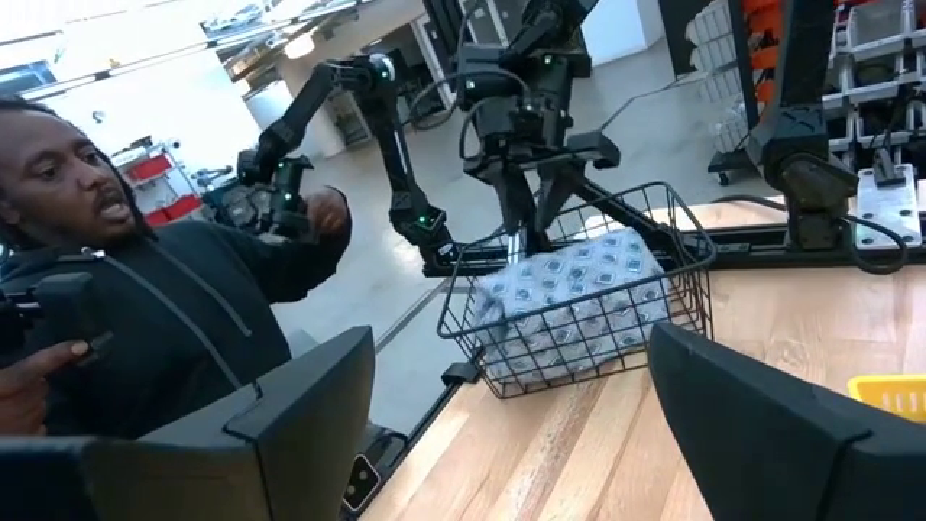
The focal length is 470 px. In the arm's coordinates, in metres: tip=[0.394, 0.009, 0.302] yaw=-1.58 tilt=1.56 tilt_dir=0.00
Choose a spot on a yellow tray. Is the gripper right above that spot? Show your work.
Yellow tray: at (891, 392)
Going straight down, the gripper lands: below the image
Gap right in the image ≈ 0.222 m
Gap up in the image ≈ 0.179 m
Image right, in the arm's axes = (cos(yaw), sin(yaw)) = (cos(-1.58), sin(-1.58)) = (-0.009, -1.000)
Image up, in the arm's axes = (-sin(yaw), cos(yaw)) = (1.000, -0.009)
Move = gap right × image right + gap up × image up = 0.222 × (-0.009, -1.000) + 0.179 × (1.000, -0.009) = (0.177, -0.224) m
Goal = tip + move = (0.394, 0.009) + (0.177, -0.224) = (0.571, -0.215) m
Distance to move = √(0.177² + (-0.224)²) = 0.285 m
Lined up (within 0.02 m)? 0.285 ≥ 0.02, so no
